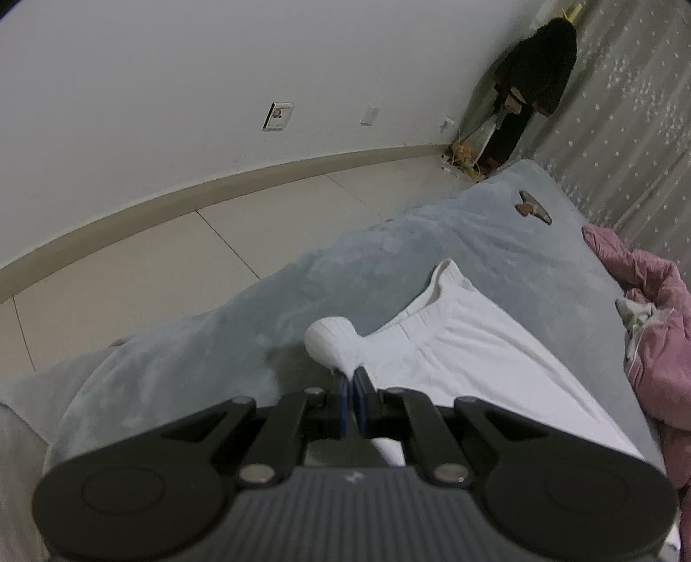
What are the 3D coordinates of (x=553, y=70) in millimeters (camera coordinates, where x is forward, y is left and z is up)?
(1445, -1294, 1362)

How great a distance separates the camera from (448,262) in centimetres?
33.5

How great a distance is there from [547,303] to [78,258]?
1.022m

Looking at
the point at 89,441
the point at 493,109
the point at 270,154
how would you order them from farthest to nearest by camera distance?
the point at 493,109
the point at 270,154
the point at 89,441

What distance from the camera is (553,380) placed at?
31.4 cm

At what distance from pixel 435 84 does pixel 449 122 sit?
1.697 ft

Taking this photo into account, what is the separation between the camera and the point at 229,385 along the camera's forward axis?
0.533ft

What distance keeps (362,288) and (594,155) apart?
2.409m

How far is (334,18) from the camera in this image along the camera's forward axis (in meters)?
0.739

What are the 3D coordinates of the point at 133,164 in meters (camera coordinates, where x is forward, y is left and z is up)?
(0.639, 0.514, 0.287)

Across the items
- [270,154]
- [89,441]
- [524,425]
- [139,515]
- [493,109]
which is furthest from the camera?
[493,109]

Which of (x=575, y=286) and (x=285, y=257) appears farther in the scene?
(x=285, y=257)

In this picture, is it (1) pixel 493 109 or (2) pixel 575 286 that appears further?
(1) pixel 493 109

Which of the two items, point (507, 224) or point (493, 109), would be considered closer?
point (507, 224)

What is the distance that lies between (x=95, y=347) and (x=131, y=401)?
60.5cm

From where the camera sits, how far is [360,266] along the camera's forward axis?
29.0 cm

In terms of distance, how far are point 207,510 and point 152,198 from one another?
90.4cm

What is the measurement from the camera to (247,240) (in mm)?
917

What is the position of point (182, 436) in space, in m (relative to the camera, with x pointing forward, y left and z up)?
(0.071, 0.043, -0.040)

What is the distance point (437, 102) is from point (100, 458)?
196.8 cm

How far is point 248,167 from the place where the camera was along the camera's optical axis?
97.9cm

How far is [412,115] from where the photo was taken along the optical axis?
5.056 feet

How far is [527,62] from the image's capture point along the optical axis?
1.498m
